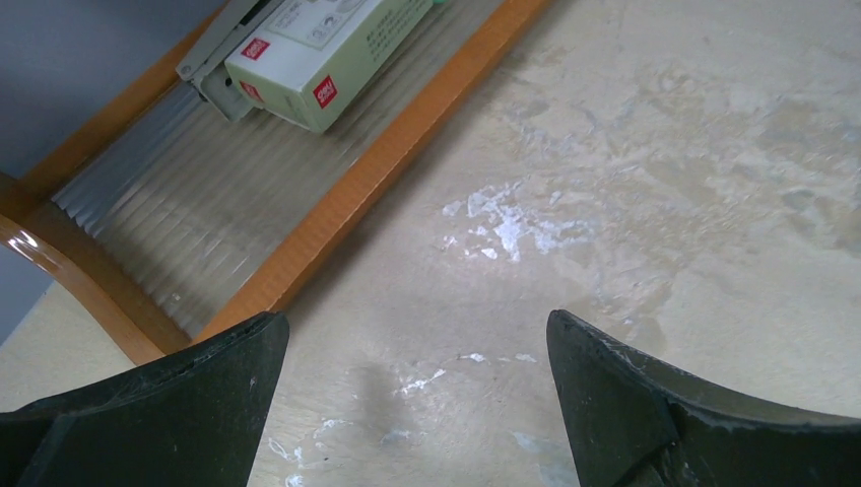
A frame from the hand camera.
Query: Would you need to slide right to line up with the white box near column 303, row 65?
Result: No.
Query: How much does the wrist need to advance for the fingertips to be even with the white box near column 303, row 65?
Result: 12.6 centimetres.
